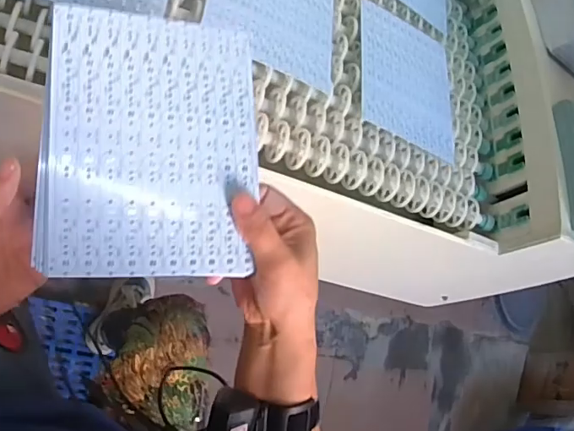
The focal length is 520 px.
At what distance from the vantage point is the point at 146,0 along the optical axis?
1.439 feet

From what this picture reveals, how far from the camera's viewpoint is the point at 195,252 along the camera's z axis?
0.337 metres

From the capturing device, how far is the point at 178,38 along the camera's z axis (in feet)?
1.118

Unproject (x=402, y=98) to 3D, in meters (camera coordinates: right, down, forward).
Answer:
(0.142, -0.129, 0.590)

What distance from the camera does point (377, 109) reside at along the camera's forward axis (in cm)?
56.3

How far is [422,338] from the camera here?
1821 millimetres

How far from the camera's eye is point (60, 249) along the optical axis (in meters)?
0.283

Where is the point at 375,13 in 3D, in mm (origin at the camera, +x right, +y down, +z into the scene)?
(122, -238, 604)

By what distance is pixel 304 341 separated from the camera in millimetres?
385

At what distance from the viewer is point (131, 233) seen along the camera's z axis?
30.9cm

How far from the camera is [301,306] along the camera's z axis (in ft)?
1.215

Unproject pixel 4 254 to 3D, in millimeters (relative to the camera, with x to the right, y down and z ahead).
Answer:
(-179, 28, 298)
